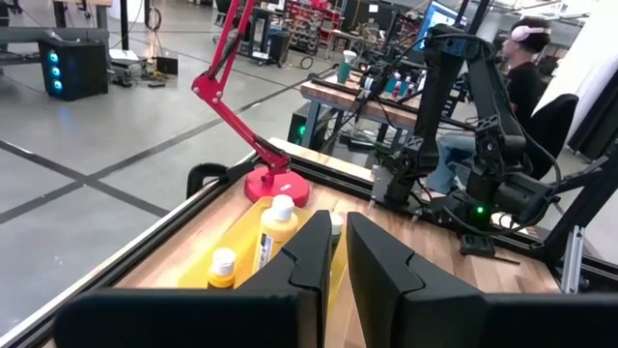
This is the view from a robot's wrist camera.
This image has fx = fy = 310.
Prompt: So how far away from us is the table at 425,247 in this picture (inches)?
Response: 26.2

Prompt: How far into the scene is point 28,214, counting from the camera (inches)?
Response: 61.7

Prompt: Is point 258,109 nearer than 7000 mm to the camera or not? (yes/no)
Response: Yes

